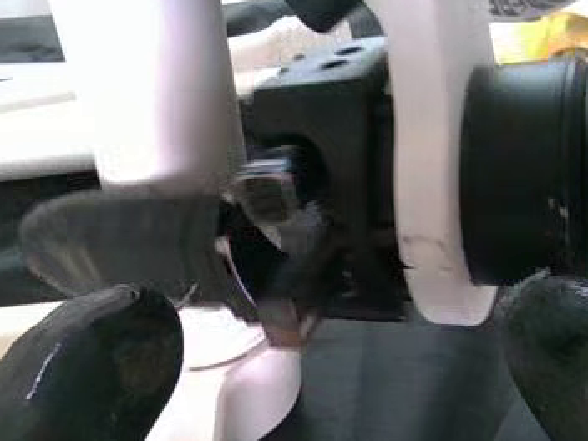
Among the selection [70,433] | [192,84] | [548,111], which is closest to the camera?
[70,433]

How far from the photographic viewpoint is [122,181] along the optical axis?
163 mm

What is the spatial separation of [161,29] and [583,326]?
4.33 inches

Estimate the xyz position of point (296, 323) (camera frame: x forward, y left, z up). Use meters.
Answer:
(0.129, 0.000, -0.020)

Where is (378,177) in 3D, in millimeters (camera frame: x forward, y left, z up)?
(122, -15, 7)

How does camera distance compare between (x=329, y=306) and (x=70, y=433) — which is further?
(x=329, y=306)

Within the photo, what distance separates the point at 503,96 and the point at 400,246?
0.031 meters

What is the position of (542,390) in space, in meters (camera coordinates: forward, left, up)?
(0.087, -0.032, -0.022)

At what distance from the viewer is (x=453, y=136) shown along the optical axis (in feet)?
0.377

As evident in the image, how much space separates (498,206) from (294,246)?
0.128 feet

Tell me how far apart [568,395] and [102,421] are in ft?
0.179

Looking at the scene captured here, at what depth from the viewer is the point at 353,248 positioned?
13.0 centimetres

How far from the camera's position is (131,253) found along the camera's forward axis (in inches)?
5.79

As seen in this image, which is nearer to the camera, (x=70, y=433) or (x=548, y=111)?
(x=70, y=433)

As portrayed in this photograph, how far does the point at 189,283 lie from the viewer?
0.141 m

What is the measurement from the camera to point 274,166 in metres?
0.122

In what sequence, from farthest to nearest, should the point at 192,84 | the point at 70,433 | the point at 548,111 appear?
1. the point at 192,84
2. the point at 548,111
3. the point at 70,433

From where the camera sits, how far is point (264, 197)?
12.1cm

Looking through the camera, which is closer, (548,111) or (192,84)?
(548,111)

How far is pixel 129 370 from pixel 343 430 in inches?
6.46

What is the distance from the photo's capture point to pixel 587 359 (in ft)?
0.251

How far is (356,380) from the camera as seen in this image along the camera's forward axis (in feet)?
0.821

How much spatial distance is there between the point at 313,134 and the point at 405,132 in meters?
0.017
